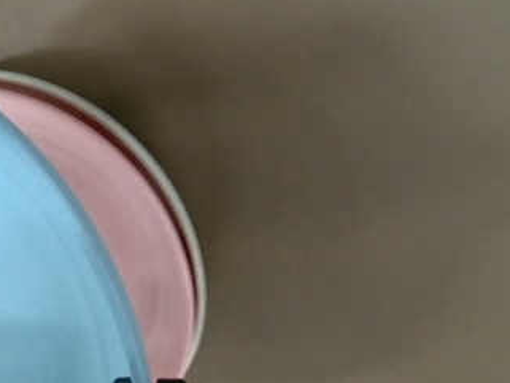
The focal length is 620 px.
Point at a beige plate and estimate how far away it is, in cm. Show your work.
Location: (173, 223)
Edge pixels: (27, 76), (199, 337)
Span in pixels = √((199 − 27)² + (337 − 76)²) = 313 px
Physical span ≈ 14.0 cm
Depth = focal length × physical span ÷ span in pixels = 620 × 14.0 ÷ 313 = 27.7 cm
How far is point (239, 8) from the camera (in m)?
0.259
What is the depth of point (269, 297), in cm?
30.3
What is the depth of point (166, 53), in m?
0.273
